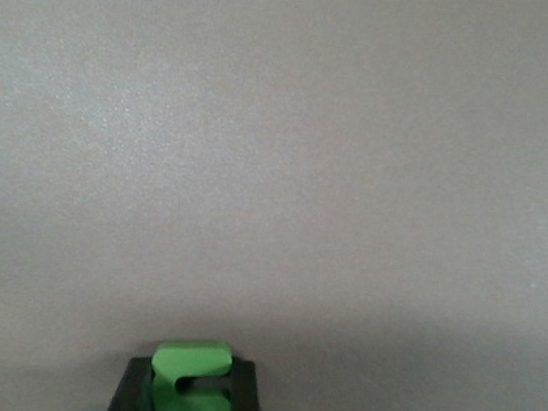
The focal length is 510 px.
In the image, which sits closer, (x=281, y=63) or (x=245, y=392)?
(x=245, y=392)

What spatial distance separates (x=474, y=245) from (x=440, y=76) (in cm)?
5.6

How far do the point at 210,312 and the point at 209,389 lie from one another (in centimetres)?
2.4

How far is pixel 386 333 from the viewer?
164mm

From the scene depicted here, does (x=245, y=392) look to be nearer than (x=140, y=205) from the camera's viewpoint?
Yes

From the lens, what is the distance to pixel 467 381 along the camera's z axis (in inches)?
6.46

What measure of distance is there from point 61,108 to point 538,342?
6.76 inches

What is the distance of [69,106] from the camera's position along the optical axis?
0.163 meters

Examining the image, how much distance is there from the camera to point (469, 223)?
0.549 feet

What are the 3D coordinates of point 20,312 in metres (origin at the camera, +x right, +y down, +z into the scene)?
(-0.083, 0.035, 0.158)

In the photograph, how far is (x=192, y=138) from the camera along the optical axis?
165 mm

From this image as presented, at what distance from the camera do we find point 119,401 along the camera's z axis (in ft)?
0.424

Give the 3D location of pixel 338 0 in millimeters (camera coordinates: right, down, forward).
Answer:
(21, -68, 170)

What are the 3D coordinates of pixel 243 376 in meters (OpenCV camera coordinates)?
(-0.009, 0.049, 0.145)

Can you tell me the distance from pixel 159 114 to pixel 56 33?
0.149 ft

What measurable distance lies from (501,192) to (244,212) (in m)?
0.083

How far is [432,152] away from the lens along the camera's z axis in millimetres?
168

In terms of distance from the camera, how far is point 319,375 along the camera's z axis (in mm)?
162

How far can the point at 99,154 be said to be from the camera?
0.535 ft

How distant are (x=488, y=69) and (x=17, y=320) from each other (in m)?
0.175

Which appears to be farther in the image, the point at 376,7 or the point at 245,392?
the point at 376,7
